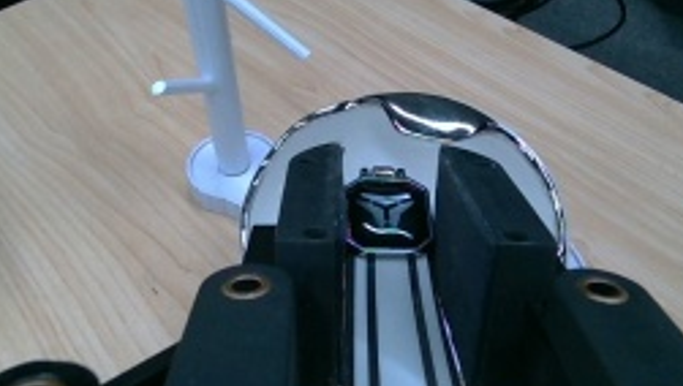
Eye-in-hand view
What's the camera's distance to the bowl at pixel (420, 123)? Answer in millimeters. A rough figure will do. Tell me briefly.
237 millimetres or so.
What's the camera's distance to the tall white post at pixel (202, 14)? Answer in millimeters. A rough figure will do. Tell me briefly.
278 millimetres or so.
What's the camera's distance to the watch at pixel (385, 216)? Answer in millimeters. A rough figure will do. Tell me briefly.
111 millimetres or so.
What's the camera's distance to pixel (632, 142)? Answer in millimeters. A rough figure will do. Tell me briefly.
391 millimetres or so.
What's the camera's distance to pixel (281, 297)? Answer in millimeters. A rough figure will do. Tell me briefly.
69 millimetres or so.
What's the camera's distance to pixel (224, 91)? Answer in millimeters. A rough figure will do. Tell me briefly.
313 millimetres or so.
